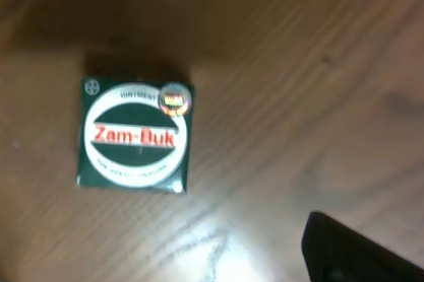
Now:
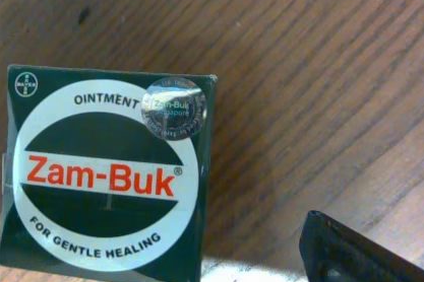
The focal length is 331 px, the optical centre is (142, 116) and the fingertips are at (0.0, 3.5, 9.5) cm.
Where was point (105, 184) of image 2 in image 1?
[138, 139]
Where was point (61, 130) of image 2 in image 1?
[113, 112]
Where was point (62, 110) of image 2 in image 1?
[113, 101]
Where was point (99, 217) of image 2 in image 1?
[134, 157]
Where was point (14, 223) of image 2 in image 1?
[87, 163]
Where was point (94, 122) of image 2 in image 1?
[131, 107]
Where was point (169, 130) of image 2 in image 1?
[171, 111]
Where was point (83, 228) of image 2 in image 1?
[126, 163]
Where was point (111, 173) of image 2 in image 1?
[141, 134]
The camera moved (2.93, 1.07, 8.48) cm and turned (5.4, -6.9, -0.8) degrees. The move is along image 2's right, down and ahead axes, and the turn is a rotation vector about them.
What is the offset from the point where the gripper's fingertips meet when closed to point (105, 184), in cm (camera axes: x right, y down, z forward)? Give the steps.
In image 1: (138, 139)
Lens distortion: small
Without the rotation = (138, 139) rotated by (-5.4, 6.9, 0.8) degrees = (178, 171)
Parallax in x = 178 - 105 = 73 px
Pixels from centre = 178 - 142 = 36 px
Depth = (focal length × move right - pixels from centre × move ahead) / parallax = (331 × 2.93 - 36 × 8.48) / 73 = (969.83 - 305.28) / 73 = 664.55 / 73 = 9.1 cm
Right of the camera = (x - centre x) × depth / focal length = (105 - 142) × 9.1 / 331 = -1.0 cm
Down from the camera = (y - centre y) × depth / focal length = (184 - 116) × 9.1 / 331 = 1.9 cm
From the fingertips = (right, down, depth) - fingertips = (-1.0, 1.9, 9.1) - (0.0, 3.5, 9.5) = (-1.0, -1.6, -0.4) cm
Between the fingers? maybe
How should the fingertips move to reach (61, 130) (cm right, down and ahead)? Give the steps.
In image 1: (113, 112)
Lens distortion: small
Without the rotation = (113, 112) rotated by (-5.4, 6.9, 0.8) degrees = (153, 143)
Parallax in x = 153 - 61 = 92 px
Pixels from centre = 153 - 142 = 11 px
Depth = (focal length × move right - pixels from centre × move ahead) / parallax = (331 × 2.93 - 11 × 8.48) / 92 = (969.83 - 93.28) / 92 = 876.55 / 92 = 9.5 cm
Right of the camera = (x - centre x) × depth / focal length = (61 - 142) × 9.5 / 331 = -2.3 cm
Down from the camera = (y - centre y) × depth / focal length = (130 - 116) × 9.5 / 331 = 0.4 cm
From the fingertips = (right, down, depth) - fingertips = (-2.3, 0.4, 9.5) - (0.0, 3.5, 9.5) = (-2.3, -3.1, 0.0) cm
Between the fingers? no
